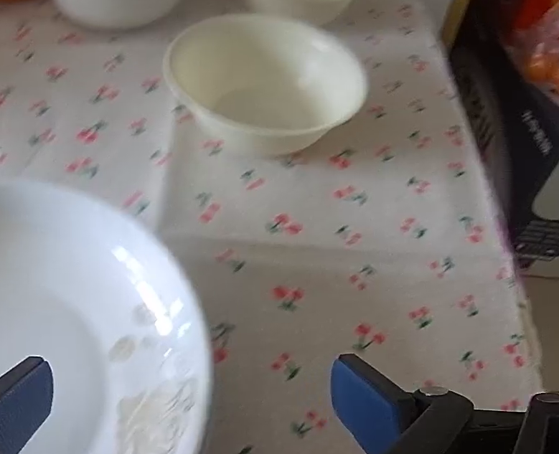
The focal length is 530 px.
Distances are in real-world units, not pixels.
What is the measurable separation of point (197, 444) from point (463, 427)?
11.4cm

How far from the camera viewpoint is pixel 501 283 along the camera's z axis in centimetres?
28.0

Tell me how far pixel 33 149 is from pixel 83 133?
0.106 feet

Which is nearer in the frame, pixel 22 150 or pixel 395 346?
pixel 395 346

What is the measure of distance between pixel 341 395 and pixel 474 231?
204mm

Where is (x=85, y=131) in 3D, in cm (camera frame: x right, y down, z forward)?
(-11.5, -5.8, 30.3)

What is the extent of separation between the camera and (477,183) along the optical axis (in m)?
0.324

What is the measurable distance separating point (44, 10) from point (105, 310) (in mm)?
287

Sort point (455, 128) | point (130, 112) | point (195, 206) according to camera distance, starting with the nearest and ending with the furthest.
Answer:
point (195, 206) → point (130, 112) → point (455, 128)

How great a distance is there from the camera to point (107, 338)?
21.2cm

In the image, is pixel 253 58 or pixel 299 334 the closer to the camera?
pixel 299 334

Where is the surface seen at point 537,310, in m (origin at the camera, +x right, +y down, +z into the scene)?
(0.361, 0.112, 0.675)

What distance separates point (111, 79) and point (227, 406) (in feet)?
0.749

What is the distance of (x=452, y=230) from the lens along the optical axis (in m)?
0.298

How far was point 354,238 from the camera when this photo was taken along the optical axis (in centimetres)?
28.6

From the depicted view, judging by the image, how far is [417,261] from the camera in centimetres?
28.1

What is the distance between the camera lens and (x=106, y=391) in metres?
0.199

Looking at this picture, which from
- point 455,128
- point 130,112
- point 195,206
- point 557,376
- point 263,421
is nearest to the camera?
point 263,421

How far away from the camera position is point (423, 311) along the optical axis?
26.4 cm

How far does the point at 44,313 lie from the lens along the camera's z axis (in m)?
0.214

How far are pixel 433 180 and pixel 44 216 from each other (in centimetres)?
22.3

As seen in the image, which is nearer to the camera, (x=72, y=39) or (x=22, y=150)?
(x=22, y=150)

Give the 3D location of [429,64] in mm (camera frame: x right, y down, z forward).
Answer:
(120, -125, 395)
